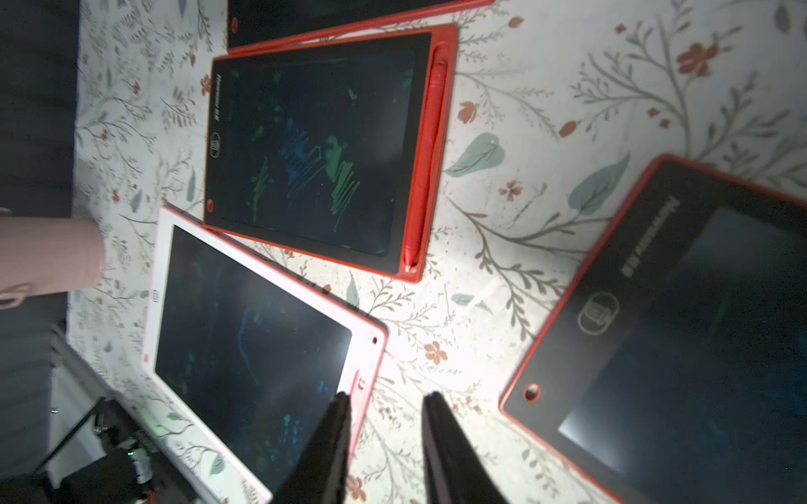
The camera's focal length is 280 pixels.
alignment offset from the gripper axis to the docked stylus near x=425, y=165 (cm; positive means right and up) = [2, 5]
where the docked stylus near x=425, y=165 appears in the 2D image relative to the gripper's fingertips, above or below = above
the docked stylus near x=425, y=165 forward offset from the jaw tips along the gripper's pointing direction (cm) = 11
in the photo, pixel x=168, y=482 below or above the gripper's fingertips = below
